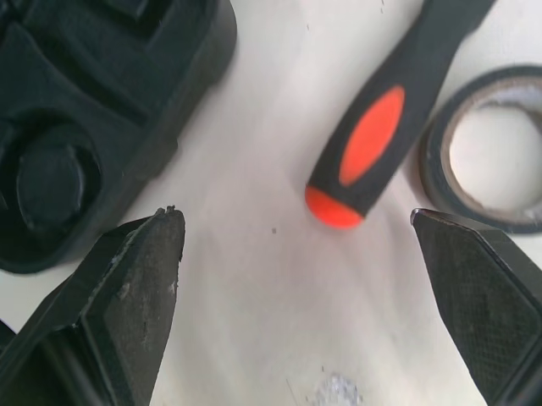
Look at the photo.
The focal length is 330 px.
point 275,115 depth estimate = 12.8 centimetres.
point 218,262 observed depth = 12.9 centimetres.
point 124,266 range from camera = 6.3 centimetres.
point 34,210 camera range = 13.4 centimetres.
